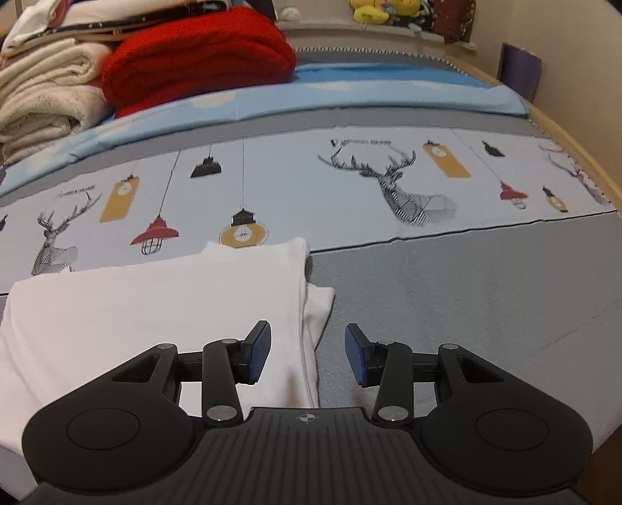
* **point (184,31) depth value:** 539 mm.
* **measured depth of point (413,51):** 1080 mm.
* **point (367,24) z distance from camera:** 980 mm.
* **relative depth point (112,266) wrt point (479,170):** -132 mm.
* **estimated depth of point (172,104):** 659 mm.
